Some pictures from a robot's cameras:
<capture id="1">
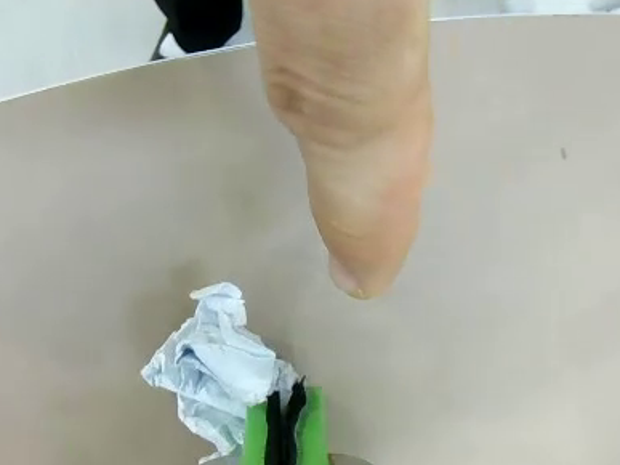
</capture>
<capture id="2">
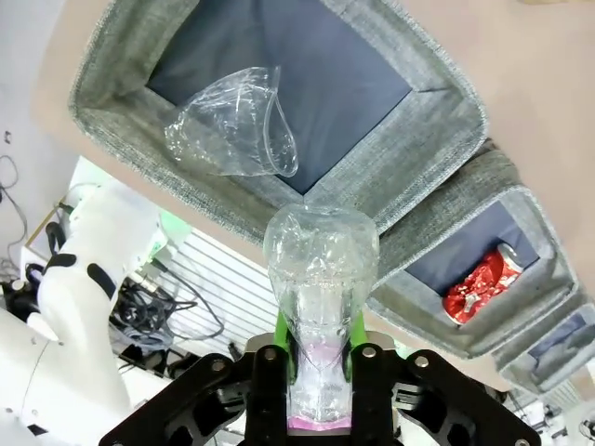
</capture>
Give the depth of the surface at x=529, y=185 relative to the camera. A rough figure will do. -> 35 cm.
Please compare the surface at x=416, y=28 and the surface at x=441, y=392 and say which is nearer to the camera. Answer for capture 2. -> The surface at x=441, y=392.
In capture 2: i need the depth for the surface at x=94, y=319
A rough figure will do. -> 37 cm.
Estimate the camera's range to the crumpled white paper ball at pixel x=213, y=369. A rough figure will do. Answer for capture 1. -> 14 cm.
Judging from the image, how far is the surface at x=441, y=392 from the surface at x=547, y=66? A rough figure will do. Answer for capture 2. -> 36 cm.
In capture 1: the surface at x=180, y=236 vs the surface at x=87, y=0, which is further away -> The surface at x=87, y=0.
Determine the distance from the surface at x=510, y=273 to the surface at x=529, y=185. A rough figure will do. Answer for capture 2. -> 12 cm.
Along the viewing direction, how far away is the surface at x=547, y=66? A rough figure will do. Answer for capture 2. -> 26 cm.
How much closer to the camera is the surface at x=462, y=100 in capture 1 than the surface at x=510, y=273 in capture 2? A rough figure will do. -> 21 cm.
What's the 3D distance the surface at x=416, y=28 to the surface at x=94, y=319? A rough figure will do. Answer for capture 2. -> 46 cm.
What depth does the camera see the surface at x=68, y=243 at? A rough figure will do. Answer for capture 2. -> 40 cm.
